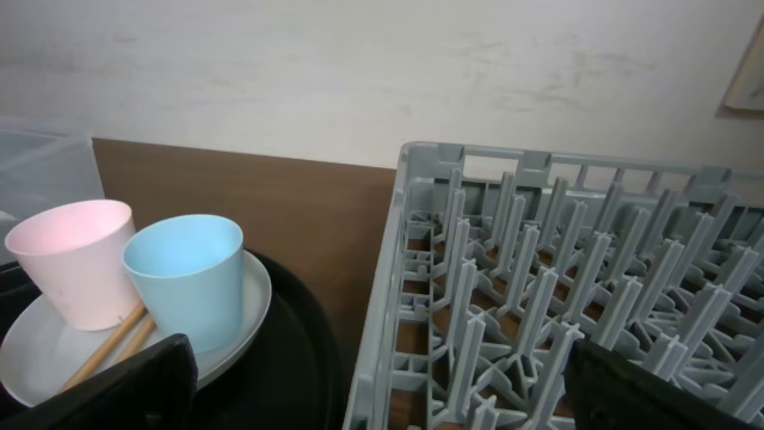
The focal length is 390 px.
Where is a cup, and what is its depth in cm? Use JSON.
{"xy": [60, 232], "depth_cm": 29.5}
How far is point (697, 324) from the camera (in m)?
0.252
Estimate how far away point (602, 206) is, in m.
0.432
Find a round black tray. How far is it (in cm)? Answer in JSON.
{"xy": [277, 392], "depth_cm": 26.7}
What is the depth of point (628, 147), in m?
0.555
